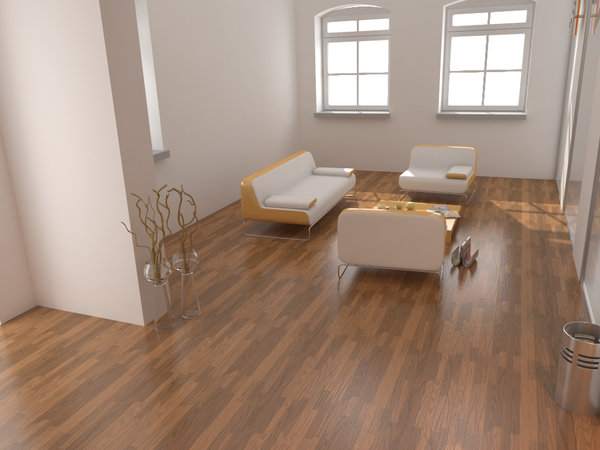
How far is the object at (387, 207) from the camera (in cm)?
619.0
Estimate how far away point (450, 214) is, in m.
5.981
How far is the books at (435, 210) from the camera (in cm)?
615.0
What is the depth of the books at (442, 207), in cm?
629.2
